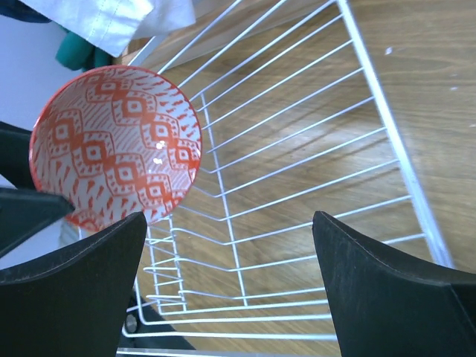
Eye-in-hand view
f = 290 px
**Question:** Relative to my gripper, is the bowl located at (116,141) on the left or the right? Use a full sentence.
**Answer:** Compared with the jaws, the bowl located at (116,141) is off to the left.

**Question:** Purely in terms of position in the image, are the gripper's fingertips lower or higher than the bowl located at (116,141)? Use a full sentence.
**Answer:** In the image, the gripper's fingertips appear lower than the bowl located at (116,141).

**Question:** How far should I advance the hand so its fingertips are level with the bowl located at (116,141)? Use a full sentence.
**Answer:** For the fingertips to be even with the bowl located at (116,141), the arm must advance 0.093 meters.

